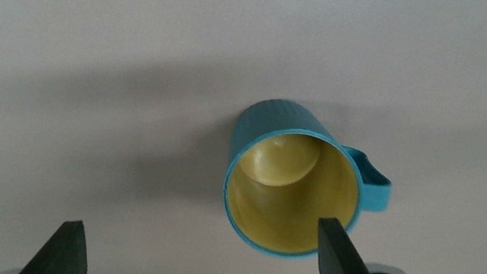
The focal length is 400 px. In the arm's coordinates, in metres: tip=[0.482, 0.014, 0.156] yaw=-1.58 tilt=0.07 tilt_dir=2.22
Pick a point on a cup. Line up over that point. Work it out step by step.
Cup: pixel (292, 177)
Going straight down, the gripper lands at: (222, 125)
Error right in the picture ≈ 0.055 m
Error up in the picture ≈ -0.040 m
Picture right, in the arm's axes = (cos(yaw), sin(yaw)) = (cos(-1.58), sin(-1.58)) = (-0.009, -1.000)
Picture up, in the arm's axes = (-sin(yaw), cos(yaw)) = (1.000, -0.009)
Move = error right · picture right + error up · picture up = 0.055 · (-0.009, -1.000) + (-0.040) · (1.000, -0.009) = (-0.040, -0.055) m
New position = tip + move = (0.482, 0.014) + (-0.040, -0.055) = (0.442, -0.041) m
Distance to move = √((-0.040)² + (-0.055)²) = 0.068 m
Already lined up (within 0.02 m)? 0.068 ≥ 0.02, so no
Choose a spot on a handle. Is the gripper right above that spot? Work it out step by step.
Handle: pixel (376, 187)
Going straight down, the gripper lands at: (222, 125)
Error right in the picture ≈ 0.097 m
Error up in the picture ≈ -0.016 m
Picture right, in the arm's axes = (cos(yaw), sin(yaw)) = (cos(-1.58), sin(-1.58)) = (-0.009, -1.000)
Picture up, in the arm's axes = (-sin(yaw), cos(yaw)) = (1.000, -0.009)
Move = error right · picture right + error up · picture up = 0.097 · (-0.009, -1.000) + (-0.016) · (1.000, -0.009) = (-0.017, -0.097) m
New position = tip + move = (0.482, 0.014) + (-0.017, -0.097) = (0.465, -0.083) m
Distance to move = √((-0.017)² + (-0.097)²) = 0.098 m
Lined up (within 0.02 m)? 0.098 ≥ 0.02, so no
